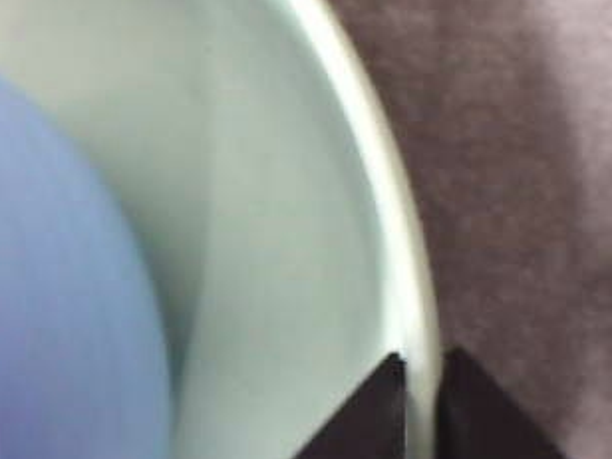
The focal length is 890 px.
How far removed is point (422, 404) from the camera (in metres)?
0.115

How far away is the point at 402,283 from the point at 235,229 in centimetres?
4.5

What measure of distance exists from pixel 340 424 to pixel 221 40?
0.074 m

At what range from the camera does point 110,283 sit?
0.127 meters

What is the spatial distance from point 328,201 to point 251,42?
29mm

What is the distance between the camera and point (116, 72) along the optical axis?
0.532 feet

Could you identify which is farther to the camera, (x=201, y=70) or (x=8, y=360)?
(x=201, y=70)

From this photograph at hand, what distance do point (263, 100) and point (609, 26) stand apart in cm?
5.6

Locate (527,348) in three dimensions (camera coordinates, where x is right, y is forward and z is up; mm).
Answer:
(33, 134, -18)

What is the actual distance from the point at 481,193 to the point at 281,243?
0.034 meters

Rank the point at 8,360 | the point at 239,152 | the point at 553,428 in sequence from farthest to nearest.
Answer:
1. the point at 239,152
2. the point at 553,428
3. the point at 8,360

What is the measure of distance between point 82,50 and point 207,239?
0.137 feet

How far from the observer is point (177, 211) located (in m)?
0.158

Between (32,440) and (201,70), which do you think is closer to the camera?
(32,440)

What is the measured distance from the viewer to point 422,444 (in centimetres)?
11.5

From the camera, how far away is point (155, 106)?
0.521 feet

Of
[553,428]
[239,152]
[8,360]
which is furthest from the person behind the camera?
[239,152]

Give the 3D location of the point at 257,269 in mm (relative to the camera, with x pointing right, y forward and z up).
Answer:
(-8, 152, -7)

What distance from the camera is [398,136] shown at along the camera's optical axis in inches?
5.80

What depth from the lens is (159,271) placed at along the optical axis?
0.530 feet

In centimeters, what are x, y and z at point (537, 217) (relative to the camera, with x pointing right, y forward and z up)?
(3.5, 13.3, 0.2)

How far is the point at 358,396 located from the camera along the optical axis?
0.108 meters

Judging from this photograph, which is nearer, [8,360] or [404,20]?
[8,360]
